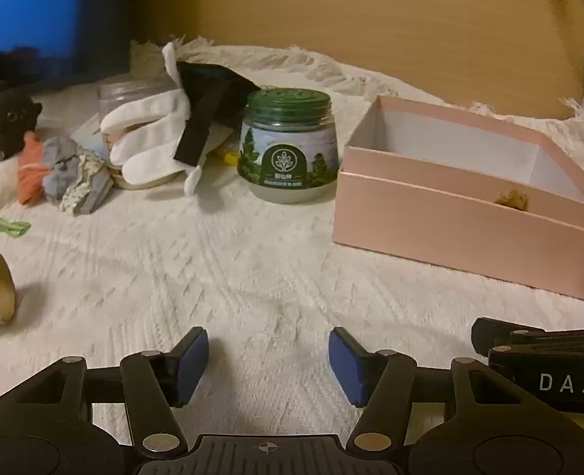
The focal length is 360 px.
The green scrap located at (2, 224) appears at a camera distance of 24.5 centimeters.
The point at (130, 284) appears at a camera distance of 20.8 centimeters.
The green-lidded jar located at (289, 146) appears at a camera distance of 29.0 centimeters.
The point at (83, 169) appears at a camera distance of 28.6 centimeters.
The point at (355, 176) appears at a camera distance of 23.2 centimeters.
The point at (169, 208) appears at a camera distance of 28.4 centimeters.
